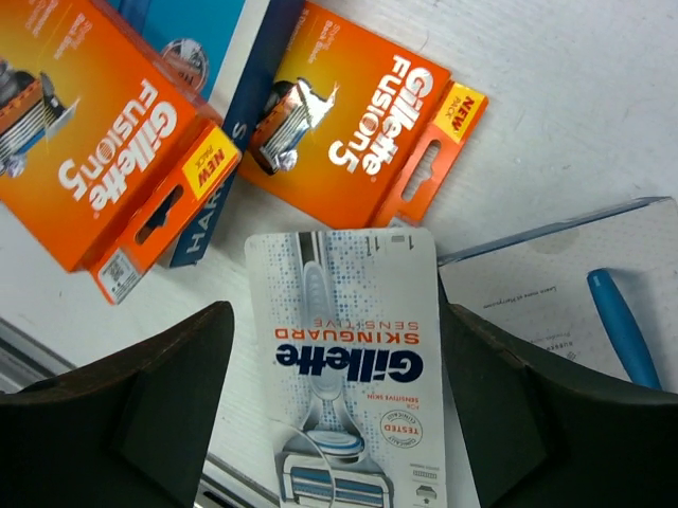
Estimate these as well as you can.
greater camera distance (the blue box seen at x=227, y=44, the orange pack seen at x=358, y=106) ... the orange pack
